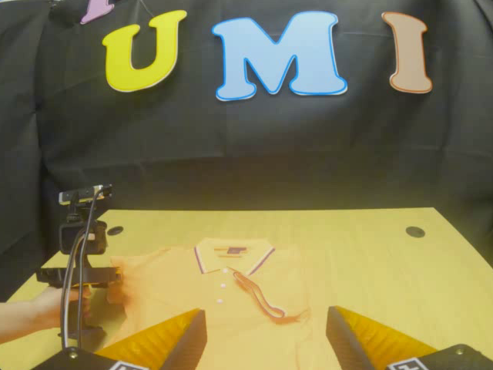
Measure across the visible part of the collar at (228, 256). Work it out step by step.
True size: about 15.5 cm
Endpoints: (195, 256), (268, 257)
Size in pixels = sqrt((268 - 195)^2 + (257 - 256)^2) = 73 px
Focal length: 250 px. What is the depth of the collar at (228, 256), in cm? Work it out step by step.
Distance from the camera = focal length * true size / size in pixels = 250 * 15.5 / 73 = 53.1 cm
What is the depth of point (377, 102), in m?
0.60
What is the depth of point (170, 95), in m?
0.62
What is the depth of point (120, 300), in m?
0.37
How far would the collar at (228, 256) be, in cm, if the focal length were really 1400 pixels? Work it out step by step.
Distance from the camera = focal length * true size / size in pixels = 1400 * 15.5 / 73 = 297.3 cm
